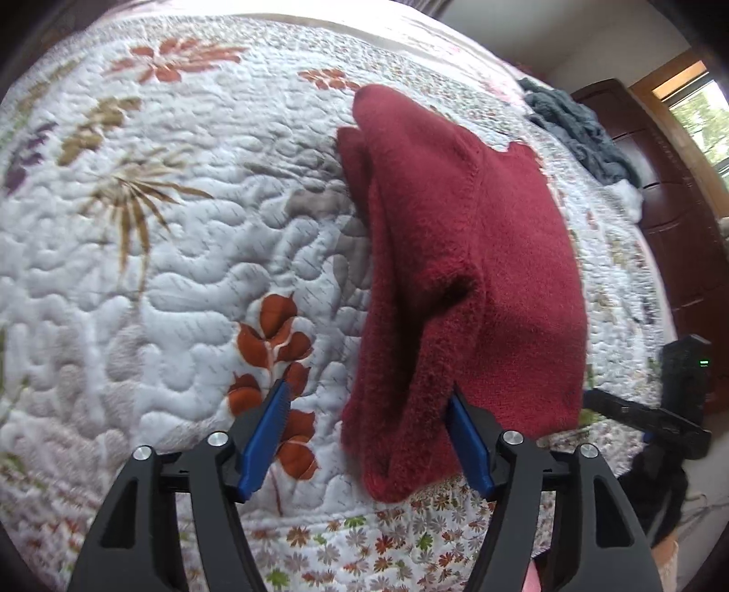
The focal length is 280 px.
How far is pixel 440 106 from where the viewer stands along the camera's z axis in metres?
0.333

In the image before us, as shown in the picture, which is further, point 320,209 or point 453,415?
point 320,209

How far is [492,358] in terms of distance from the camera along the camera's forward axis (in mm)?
152

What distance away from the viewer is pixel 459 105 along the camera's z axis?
373mm

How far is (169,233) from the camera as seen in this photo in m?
0.119

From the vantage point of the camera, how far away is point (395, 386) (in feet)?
0.392

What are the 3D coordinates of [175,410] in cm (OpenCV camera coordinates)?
(-8.7, 4.6, 10.1)

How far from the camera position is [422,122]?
145 millimetres

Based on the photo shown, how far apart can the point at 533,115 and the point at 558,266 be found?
639 millimetres

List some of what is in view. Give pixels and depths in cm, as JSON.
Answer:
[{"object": "white floral quilted bedspread", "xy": [160, 283], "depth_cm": 11.1}]

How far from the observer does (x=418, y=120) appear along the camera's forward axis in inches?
5.68

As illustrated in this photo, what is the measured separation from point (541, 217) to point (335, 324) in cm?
20.8

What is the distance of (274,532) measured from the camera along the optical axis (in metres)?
0.108

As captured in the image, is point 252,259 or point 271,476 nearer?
point 271,476

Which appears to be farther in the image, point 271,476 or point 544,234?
point 544,234

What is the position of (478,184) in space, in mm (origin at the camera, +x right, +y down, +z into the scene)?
(72, -79, 153)

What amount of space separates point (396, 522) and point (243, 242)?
19.3 centimetres

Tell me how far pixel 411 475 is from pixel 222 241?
0.476ft
